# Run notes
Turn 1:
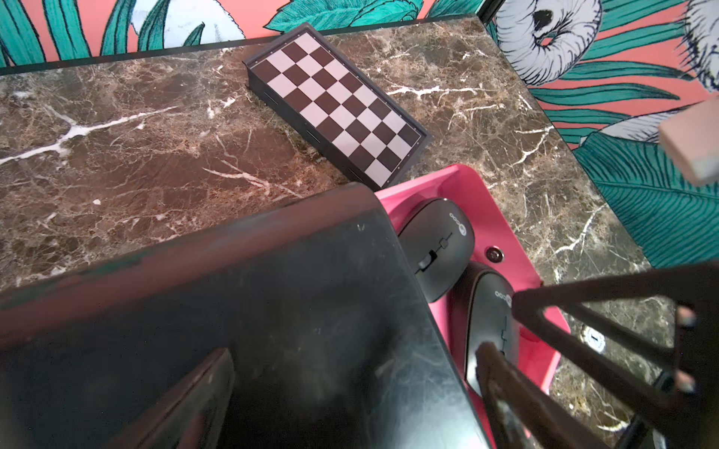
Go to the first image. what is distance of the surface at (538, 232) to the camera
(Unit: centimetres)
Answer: 41.7 cm
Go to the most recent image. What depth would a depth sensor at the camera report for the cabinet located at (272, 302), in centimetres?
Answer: 10.9 cm
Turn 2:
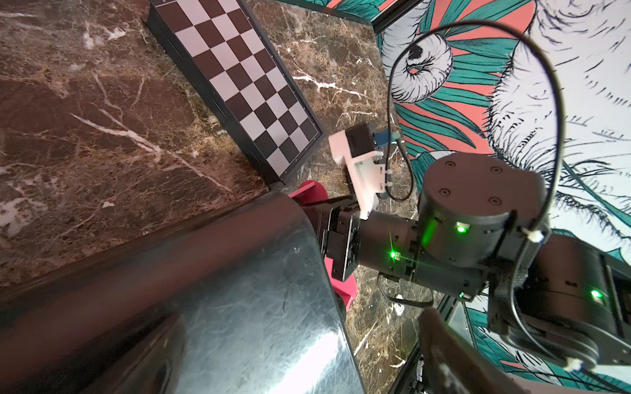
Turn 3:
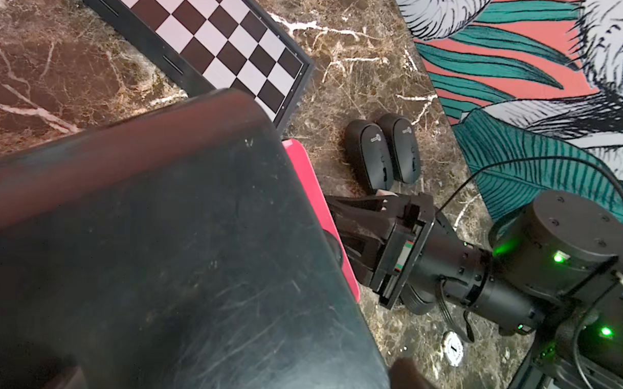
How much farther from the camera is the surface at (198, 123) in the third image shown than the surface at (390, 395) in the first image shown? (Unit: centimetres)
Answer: 2.7 cm
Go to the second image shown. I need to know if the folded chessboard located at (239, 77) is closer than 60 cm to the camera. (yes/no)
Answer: Yes
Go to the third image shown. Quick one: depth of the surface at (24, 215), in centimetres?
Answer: 8.8 cm
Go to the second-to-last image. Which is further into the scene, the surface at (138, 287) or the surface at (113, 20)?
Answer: The surface at (113, 20)
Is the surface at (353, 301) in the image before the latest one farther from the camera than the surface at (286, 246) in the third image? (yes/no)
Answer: Yes
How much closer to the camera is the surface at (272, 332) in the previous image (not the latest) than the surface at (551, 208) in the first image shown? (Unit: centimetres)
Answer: 32.1 cm
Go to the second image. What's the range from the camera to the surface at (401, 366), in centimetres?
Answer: 51.3 cm
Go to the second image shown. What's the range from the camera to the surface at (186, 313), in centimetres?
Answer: 10.1 cm
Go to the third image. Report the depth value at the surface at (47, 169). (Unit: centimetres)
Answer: 9.8 cm
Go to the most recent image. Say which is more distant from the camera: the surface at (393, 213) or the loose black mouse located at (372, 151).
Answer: The loose black mouse located at (372, 151)
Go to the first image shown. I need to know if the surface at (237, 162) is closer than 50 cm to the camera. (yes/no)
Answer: Yes
